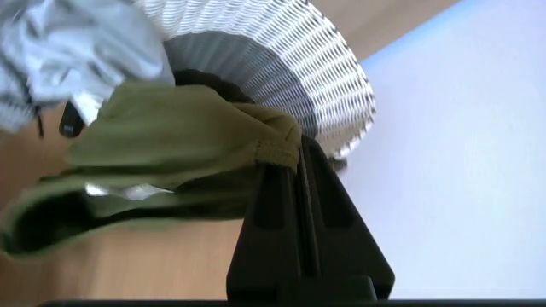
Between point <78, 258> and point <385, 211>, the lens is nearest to point <78, 258>.
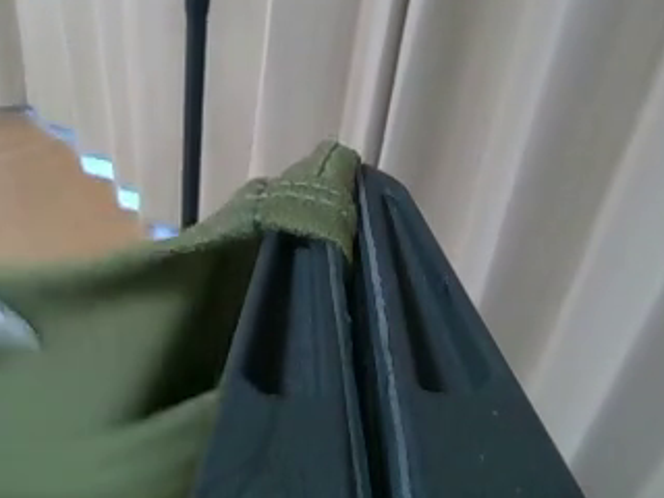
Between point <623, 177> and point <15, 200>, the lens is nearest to point <623, 177>.
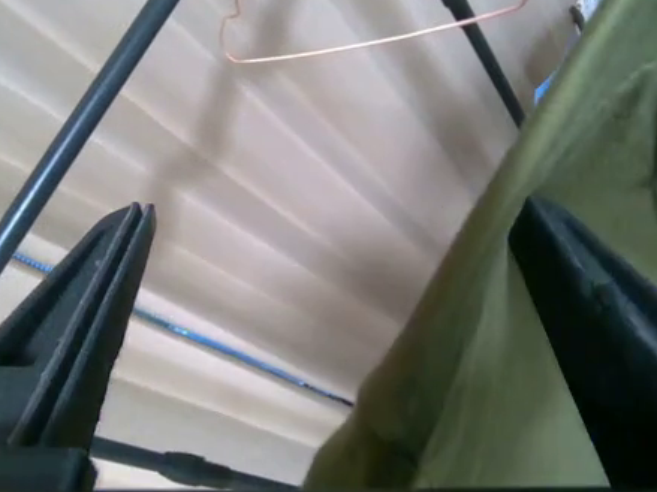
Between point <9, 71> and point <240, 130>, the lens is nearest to point <9, 71>.
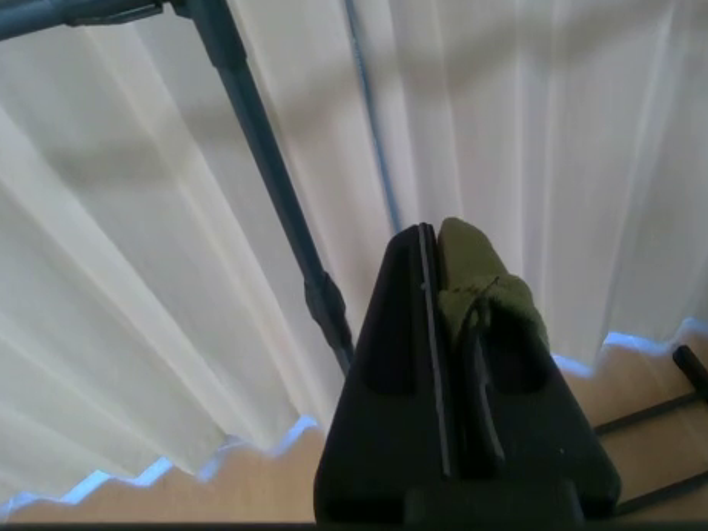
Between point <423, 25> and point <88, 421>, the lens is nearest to point <423, 25>.
